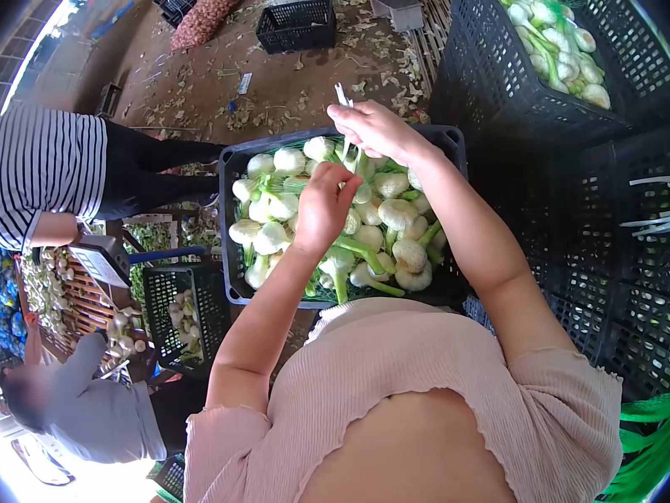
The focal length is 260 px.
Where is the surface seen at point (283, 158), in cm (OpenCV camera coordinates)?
(-9.2, -16.6, 43.7)

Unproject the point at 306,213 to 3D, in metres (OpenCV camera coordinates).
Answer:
(-0.034, -0.046, 0.310)

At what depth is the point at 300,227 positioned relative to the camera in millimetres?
320

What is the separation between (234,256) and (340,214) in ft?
0.856

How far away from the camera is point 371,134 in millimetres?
251

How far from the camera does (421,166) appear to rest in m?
0.255

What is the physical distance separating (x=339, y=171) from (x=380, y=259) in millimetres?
184

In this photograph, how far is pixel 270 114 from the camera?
1404mm

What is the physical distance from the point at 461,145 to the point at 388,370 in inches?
14.01

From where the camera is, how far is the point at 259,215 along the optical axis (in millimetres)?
438

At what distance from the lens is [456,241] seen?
0.924 ft

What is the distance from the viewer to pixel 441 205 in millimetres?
273

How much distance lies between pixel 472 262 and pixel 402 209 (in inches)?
5.83

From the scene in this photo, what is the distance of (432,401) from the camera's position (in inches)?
6.62

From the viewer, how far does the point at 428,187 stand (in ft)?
0.888

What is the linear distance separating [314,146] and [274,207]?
0.122 metres

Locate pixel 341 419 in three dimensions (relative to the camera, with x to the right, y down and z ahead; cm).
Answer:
(0.5, 13.5, 17.7)
